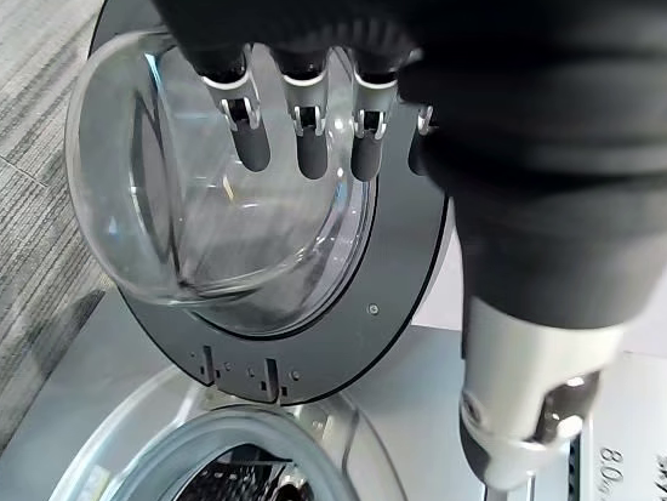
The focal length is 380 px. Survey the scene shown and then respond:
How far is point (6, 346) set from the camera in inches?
22.04

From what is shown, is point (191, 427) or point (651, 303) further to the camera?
point (651, 303)

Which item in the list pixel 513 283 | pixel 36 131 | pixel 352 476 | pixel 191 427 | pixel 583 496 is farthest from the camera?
pixel 36 131

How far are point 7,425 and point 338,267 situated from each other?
0.576m

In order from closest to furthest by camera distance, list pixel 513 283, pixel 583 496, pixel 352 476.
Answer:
pixel 513 283 → pixel 583 496 → pixel 352 476

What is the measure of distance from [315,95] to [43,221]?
60.3cm

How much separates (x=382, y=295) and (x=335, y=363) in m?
0.082

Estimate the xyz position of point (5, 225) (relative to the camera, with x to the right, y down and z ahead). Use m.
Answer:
(-0.453, -0.035, 0.554)

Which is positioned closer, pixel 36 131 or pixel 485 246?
pixel 485 246

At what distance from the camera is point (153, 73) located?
0.275 m

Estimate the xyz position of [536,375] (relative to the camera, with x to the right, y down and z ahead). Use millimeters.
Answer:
(40, 24, 71)

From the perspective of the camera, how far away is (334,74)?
29.1cm

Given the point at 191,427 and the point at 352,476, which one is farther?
the point at 191,427

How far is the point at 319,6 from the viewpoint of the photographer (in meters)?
0.067

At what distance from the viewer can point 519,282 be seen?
0.064 m

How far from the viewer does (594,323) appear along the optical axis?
62 mm

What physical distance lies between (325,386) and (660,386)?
26.1 cm

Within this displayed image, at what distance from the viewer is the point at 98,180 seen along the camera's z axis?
286 millimetres

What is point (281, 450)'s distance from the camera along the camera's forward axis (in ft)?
1.246

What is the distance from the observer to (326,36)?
74mm

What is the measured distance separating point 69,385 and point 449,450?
0.523 meters

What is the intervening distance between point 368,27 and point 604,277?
0.192ft

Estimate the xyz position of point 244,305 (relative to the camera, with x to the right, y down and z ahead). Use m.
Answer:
(-0.088, 0.055, 0.381)
